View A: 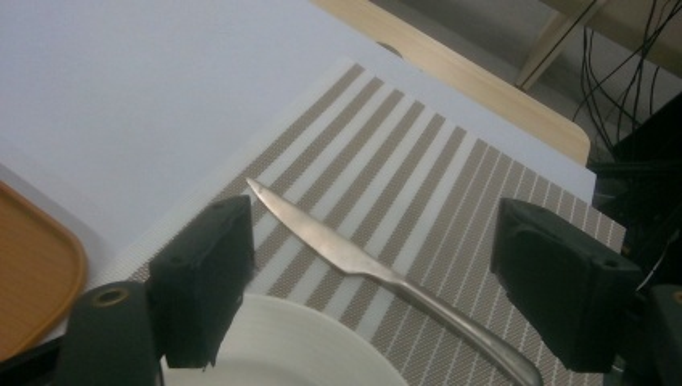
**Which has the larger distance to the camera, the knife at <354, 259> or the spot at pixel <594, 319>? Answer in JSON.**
{"value": "knife at <354, 259>"}

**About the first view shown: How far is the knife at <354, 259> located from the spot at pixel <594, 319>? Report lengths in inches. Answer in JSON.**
{"value_in": 7.0}

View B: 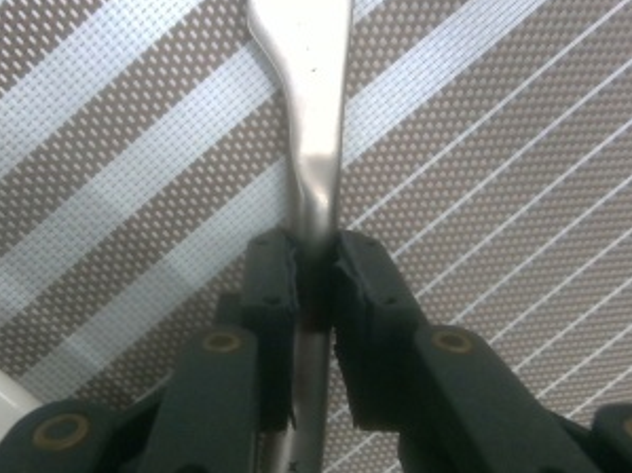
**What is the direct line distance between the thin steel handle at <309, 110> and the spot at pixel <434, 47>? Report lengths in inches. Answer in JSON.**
{"value_in": 1.9}

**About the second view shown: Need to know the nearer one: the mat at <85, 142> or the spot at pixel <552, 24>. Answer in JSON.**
{"value": "mat at <85, 142>"}

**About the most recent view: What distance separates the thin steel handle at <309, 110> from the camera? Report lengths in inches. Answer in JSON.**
{"value_in": 3.3}

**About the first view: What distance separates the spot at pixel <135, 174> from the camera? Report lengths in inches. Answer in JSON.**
{"value_in": 9.2}

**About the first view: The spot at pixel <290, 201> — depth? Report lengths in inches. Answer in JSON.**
{"value_in": 9.8}

